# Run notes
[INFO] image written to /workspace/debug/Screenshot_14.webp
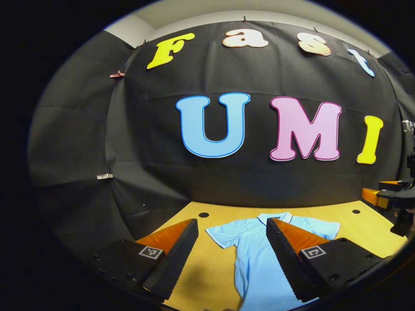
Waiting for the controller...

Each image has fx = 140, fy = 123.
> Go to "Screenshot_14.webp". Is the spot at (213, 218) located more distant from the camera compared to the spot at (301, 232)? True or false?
true
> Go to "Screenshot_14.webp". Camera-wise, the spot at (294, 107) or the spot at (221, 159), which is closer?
Pretty sure it's the spot at (294, 107).
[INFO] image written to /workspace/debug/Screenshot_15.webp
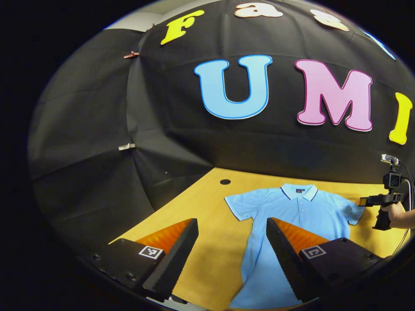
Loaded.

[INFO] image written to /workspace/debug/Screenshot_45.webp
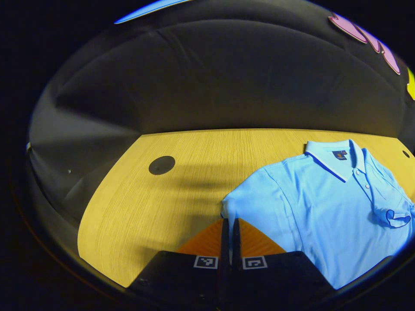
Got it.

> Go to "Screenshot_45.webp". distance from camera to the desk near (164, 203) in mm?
I'd say 185 millimeters.
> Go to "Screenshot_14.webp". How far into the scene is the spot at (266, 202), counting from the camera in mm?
Somewhere near 611 millimeters.
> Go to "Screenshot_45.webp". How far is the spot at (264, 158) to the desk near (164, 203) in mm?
roughly 188 millimeters
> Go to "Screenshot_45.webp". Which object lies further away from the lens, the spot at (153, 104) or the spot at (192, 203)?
Looks like the spot at (153, 104).
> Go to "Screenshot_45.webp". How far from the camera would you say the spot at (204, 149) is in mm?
Its depth is about 275 millimeters.
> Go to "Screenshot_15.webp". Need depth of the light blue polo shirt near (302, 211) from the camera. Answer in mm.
The depth is 349 millimeters.
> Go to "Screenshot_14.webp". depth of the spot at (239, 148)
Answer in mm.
Roughly 574 millimeters from the viewpoint.
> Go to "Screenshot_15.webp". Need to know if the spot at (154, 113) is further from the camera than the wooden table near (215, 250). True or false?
true
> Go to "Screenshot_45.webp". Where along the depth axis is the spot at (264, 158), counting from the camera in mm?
Approximately 233 millimeters.
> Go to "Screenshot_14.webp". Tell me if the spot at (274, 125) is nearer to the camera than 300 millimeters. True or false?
false
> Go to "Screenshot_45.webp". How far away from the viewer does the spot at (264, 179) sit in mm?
I'd estimate 192 millimeters.
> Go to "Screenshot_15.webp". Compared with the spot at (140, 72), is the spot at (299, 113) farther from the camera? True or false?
false
